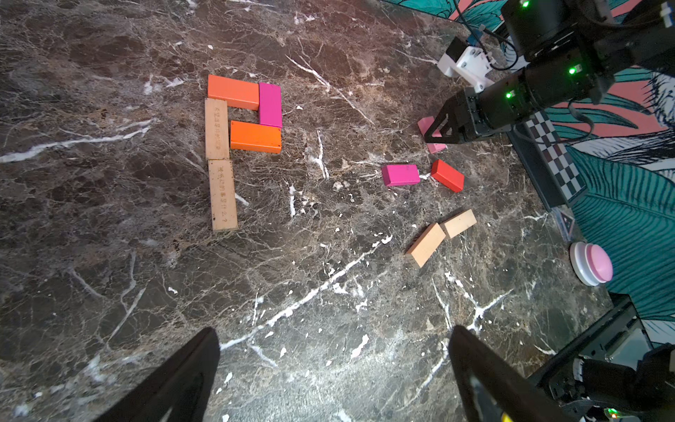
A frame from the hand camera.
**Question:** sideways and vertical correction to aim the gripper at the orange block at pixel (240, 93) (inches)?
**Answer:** 4.6 left, then 2.8 up

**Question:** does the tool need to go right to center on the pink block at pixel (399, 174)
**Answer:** Yes

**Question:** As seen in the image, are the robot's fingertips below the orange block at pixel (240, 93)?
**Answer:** Yes

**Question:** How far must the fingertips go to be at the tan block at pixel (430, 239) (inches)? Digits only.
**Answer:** 11.9

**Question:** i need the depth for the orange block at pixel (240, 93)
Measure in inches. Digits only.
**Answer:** 11.8

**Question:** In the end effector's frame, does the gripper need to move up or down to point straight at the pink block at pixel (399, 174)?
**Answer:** down

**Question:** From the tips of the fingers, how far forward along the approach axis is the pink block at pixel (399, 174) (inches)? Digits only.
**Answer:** 11.3

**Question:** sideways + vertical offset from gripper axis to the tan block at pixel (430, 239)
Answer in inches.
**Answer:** 5.9 right, then 4.6 down

